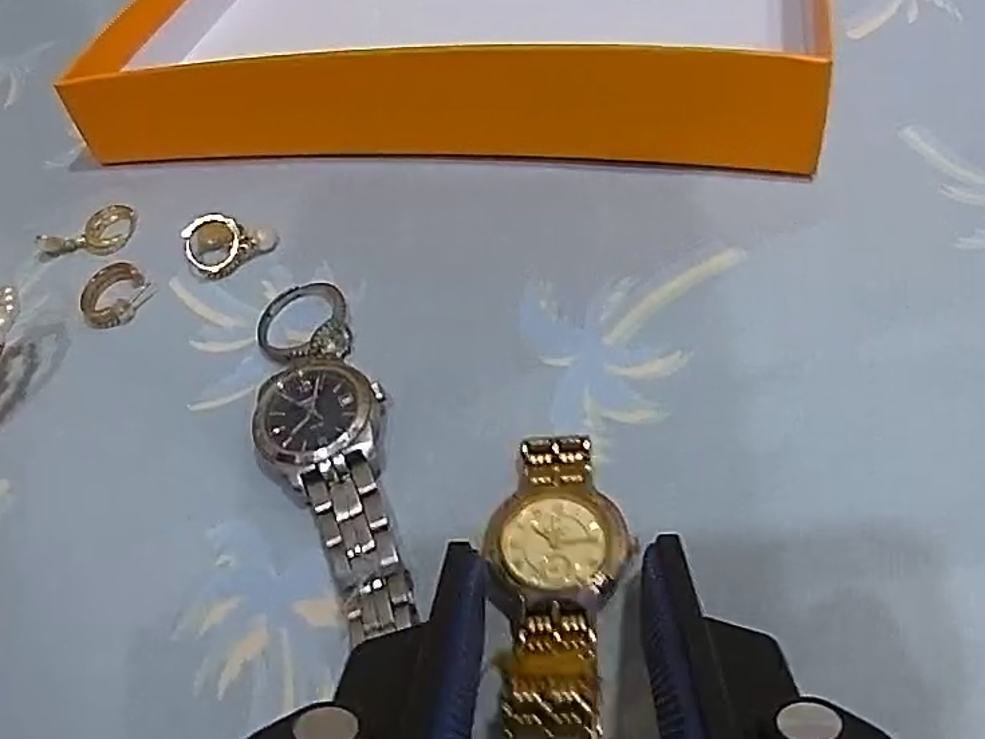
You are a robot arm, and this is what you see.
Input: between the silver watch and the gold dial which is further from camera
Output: the silver watch
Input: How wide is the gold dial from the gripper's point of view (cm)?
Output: 1.7 centimetres
